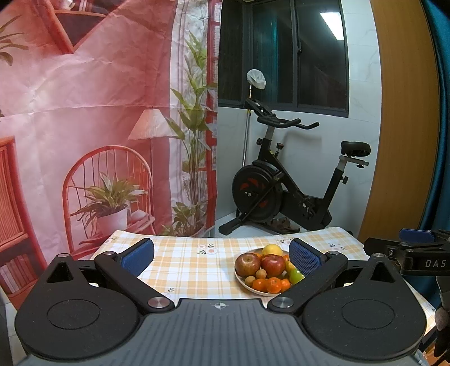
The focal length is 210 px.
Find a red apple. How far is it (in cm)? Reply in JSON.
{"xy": [247, 263], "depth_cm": 49.5}
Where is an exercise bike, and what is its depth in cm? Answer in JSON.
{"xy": [260, 196], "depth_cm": 161.8}
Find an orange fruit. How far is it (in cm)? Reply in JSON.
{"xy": [274, 283], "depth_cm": 42.7}
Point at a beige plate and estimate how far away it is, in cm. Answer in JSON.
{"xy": [241, 281], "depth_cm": 47.1}
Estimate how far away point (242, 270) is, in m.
0.49
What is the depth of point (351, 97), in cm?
120.8
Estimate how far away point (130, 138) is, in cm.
72.6
